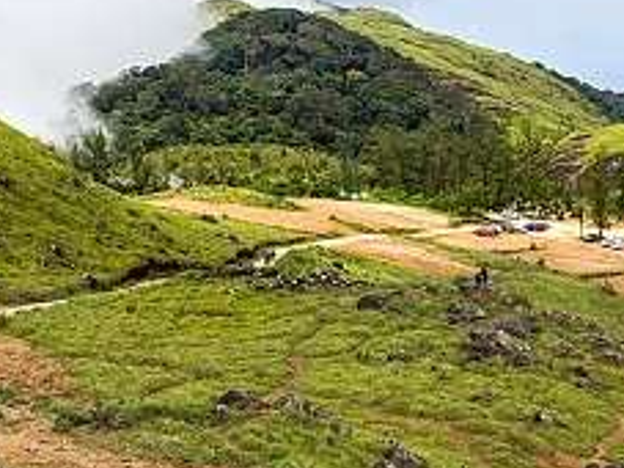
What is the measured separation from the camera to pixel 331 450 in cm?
4745

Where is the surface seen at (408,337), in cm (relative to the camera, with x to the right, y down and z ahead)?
(617, 680, 7930)

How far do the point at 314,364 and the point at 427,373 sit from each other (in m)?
6.77

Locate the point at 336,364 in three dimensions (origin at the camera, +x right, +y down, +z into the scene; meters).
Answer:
(1.36, 7.83, 71.67)

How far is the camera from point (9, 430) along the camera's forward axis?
4893 centimetres

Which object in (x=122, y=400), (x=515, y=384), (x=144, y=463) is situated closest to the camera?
(x=144, y=463)

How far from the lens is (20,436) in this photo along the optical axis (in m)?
48.0

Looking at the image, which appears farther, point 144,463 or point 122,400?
point 122,400

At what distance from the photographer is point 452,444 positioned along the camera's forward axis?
56117 millimetres

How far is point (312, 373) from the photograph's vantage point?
6924 centimetres

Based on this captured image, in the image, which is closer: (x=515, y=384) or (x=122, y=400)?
(x=122, y=400)

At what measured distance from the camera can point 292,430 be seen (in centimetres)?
4959

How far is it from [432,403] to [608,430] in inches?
368

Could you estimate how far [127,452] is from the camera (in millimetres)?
45947

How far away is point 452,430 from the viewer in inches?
2310

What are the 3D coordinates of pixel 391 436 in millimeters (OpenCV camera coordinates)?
(3325, 8714, 51969)

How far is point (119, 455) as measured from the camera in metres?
45.5

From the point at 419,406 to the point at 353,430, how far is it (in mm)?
11904

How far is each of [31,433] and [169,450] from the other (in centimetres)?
642

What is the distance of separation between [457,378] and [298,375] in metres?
8.99

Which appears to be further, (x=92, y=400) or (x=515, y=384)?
(x=515, y=384)

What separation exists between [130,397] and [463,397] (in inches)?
714

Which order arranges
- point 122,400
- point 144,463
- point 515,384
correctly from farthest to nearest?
point 515,384, point 122,400, point 144,463
